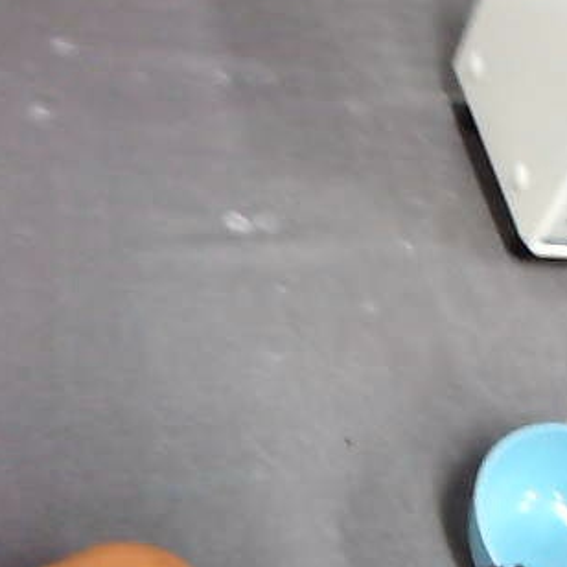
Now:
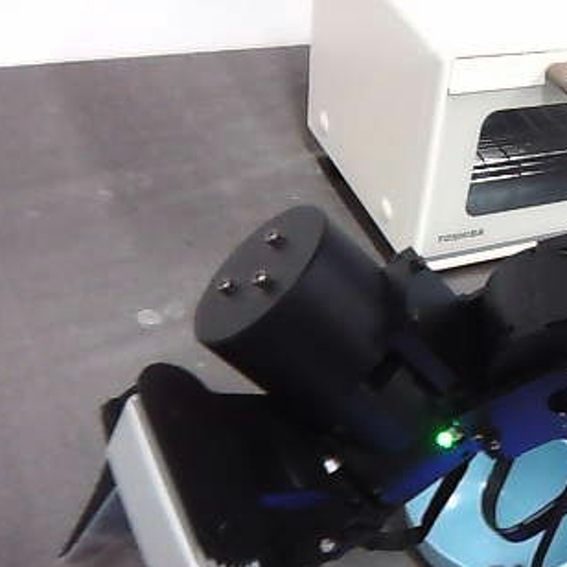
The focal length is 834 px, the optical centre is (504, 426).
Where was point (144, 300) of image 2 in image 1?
[236, 203]
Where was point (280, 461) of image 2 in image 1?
moved
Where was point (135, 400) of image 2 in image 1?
moved
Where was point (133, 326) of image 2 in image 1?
[218, 227]
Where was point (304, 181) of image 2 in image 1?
[432, 122]
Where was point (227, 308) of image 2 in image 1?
moved
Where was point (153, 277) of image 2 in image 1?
[252, 180]
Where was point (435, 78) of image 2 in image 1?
out of view
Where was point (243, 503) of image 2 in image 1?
moved
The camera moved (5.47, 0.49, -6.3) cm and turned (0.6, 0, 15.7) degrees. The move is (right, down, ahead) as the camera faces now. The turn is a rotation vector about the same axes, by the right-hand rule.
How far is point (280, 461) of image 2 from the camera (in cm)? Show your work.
Same point in image 1: it moved, so can't triangulate
Estimated depth ≈ 30.3 cm
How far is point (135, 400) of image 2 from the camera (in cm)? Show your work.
Same point in image 1: it moved, so can't triangulate
Estimated depth ≈ 27.4 cm
